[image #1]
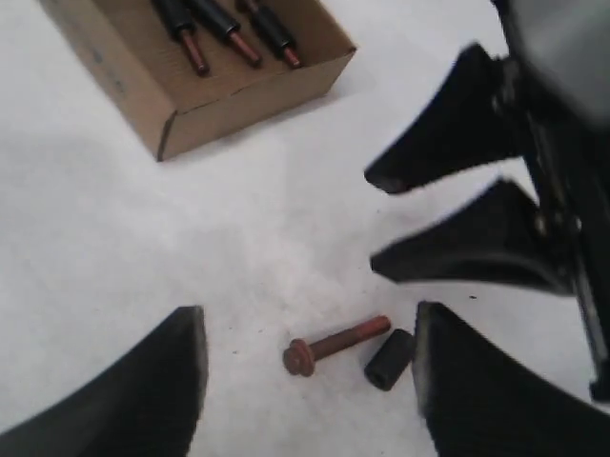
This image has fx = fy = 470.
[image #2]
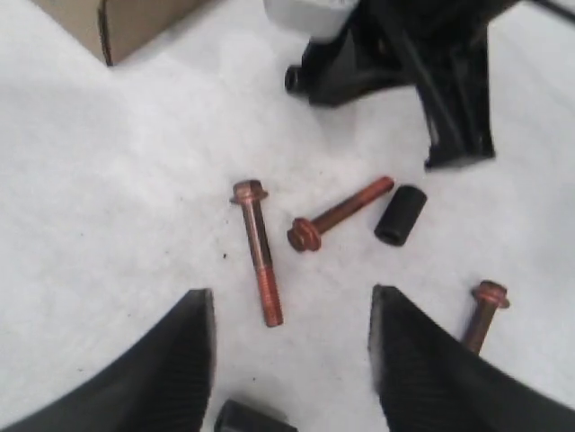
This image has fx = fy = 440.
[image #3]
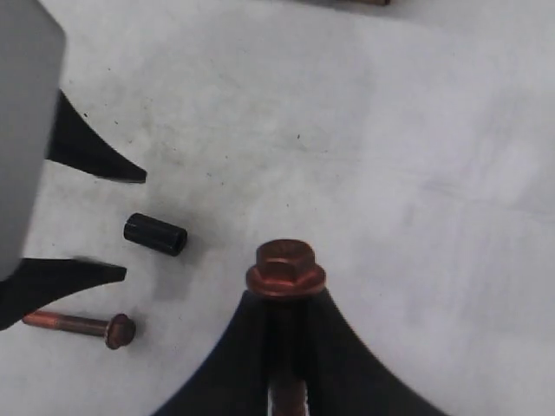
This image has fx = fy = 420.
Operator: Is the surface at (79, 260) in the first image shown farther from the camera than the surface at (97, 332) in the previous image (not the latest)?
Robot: yes
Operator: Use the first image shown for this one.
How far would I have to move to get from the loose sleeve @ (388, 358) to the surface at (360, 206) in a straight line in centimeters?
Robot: 10.5 cm
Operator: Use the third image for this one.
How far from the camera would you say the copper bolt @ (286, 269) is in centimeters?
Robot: 10.0 cm
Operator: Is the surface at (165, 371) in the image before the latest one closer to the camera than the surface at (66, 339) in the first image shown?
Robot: yes
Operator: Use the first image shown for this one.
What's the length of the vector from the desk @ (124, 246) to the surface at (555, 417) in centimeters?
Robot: 22.2 cm
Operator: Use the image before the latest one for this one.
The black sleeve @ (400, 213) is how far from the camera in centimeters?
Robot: 22.8 cm
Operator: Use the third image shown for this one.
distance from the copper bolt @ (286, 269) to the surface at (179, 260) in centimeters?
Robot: 16.9 cm
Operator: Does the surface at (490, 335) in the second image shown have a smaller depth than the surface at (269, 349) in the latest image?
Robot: no
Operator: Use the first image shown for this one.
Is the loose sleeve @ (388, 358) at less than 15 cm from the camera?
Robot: no
